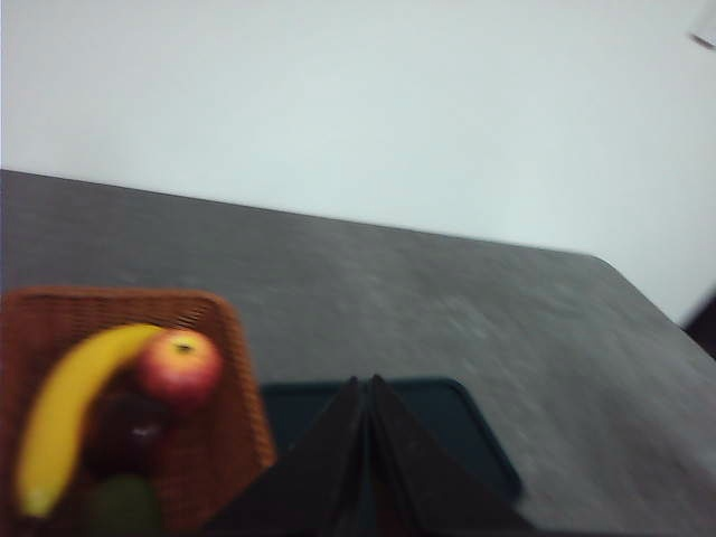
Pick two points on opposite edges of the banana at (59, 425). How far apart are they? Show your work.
Real size ≈ 15.5 cm
Edges: (17, 497), (120, 326)
Size in the image = √((120 − 17)² + (497 − 326)²) = 200 px
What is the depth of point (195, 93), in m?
0.674
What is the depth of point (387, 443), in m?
0.089
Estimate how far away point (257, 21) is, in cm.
64.5
